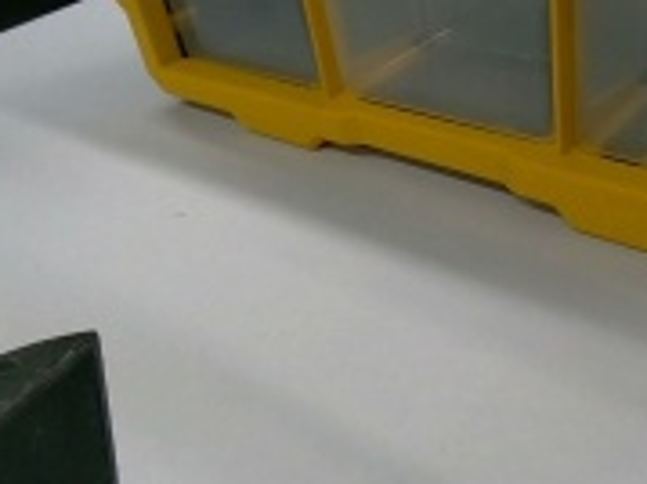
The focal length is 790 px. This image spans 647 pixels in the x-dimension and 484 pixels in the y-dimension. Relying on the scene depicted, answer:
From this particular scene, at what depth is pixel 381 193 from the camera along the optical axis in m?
0.33

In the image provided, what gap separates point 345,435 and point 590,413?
6.9 cm

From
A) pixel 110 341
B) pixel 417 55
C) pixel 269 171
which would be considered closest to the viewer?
pixel 110 341

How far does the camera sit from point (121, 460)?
0.23 m

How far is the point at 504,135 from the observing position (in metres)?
0.30

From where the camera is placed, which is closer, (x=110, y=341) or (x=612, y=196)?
(x=612, y=196)

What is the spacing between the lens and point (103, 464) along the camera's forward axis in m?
0.09

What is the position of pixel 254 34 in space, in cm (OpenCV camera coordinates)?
(-3.1, -9.7, 38.4)

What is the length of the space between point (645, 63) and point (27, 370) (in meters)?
0.22

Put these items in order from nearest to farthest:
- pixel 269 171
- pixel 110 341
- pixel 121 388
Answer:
pixel 121 388 < pixel 110 341 < pixel 269 171

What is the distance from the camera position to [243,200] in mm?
350

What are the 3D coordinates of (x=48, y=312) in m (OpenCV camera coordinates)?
(-0.102, 0.027, 0.309)

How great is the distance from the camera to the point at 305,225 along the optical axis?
0.32 m

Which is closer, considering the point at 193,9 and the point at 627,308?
the point at 627,308

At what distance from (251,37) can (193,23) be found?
0.147 feet

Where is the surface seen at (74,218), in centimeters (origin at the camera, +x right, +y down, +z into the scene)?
(-10.9, -1.0, 36.8)

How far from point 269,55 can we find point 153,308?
0.481ft

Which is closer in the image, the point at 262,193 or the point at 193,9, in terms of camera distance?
the point at 262,193

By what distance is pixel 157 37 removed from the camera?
1.416ft

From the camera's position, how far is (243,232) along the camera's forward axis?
327 mm

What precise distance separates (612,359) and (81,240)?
0.756ft

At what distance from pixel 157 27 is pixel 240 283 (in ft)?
0.62

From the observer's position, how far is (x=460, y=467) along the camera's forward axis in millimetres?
202
